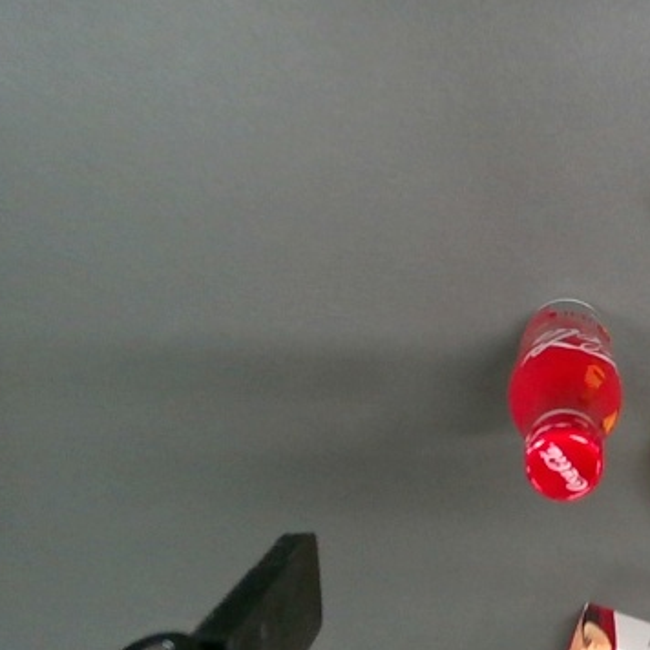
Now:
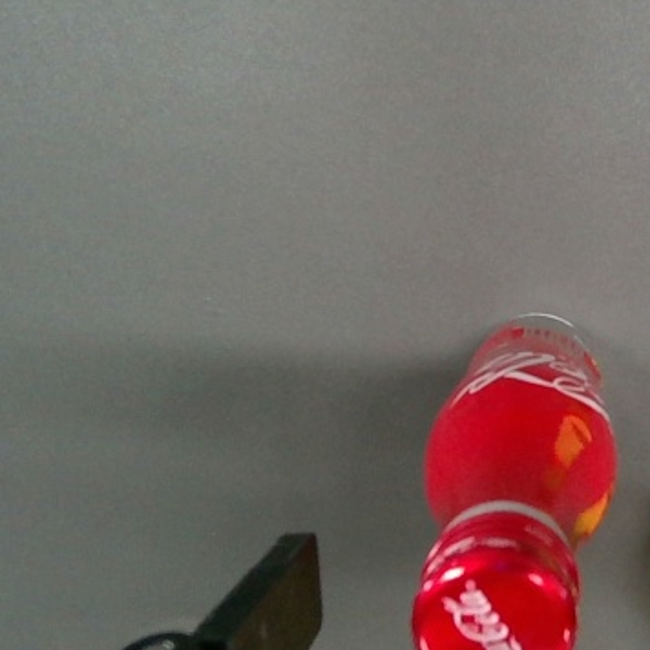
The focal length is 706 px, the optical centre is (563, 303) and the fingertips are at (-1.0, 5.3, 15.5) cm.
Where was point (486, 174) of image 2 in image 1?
[513, 203]
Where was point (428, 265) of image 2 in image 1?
[479, 271]
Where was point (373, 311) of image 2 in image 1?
[447, 306]
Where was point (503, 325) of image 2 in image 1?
[540, 310]
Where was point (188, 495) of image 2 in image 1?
[330, 449]
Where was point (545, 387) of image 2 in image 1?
[575, 350]
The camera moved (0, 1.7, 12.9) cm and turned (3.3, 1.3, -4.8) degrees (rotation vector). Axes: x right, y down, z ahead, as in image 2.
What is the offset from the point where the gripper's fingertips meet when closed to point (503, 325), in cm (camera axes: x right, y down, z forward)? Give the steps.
In image 1: (540, 310)
Lens distortion: small, but the parallax is too slight for a reliable depth
Depth ≈ 29.5 cm
Right of the camera = (x - centre x) · depth / focal length = (503 - 563) · 29.5 / 706 = -2.5 cm
Down from the camera = (y - centre y) · depth / focal length = (325 - 303) · 29.5 / 706 = 0.9 cm
Offset = (right, down, depth) - fingertips = (-2.5, 0.9, 29.5) - (-1.0, 5.3, 15.5) = (-1.5, -4.4, 14.0) cm
Would the fingertips close on that exact spot? no
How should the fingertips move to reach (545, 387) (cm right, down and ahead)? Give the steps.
In image 1: (575, 350)
Lens distortion: small
Corrected for the turn = (575, 350) rotated by (-3.3, -1.3, 4.8) degrees = (553, 391)
Parallax in x = 553 - 545 = 8 px, too small to triangulate
Depth ≈ 18.3 cm
Right of the camera = (x - centre x) · depth / focal length = (545 - 563) · 18.3 / 706 = -0.5 cm
Down from the camera = (y - centre y) · depth / focal length = (387 - 303) · 18.3 / 706 = 2.2 cm
Offset = (right, down, depth) - fingertips = (-0.5, 2.2, 18.3) - (-1.0, 5.3, 15.5) = (0.5, -3.1, 2.8) cm
Would the fingertips close on that exact spot? no
